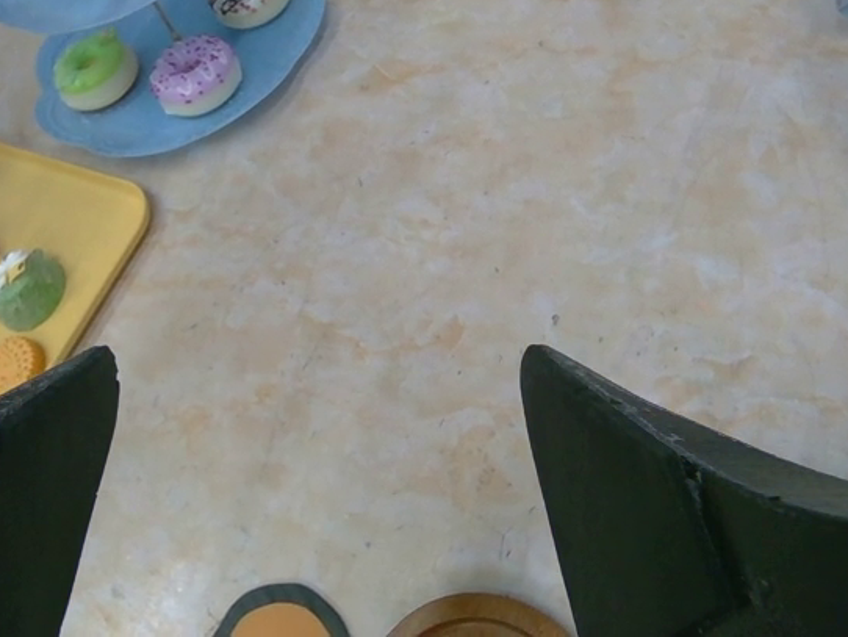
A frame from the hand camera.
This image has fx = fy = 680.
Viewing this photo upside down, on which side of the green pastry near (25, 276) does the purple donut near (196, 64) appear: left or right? left
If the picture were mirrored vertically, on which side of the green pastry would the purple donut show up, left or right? right
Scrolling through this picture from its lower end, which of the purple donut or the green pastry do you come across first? the green pastry
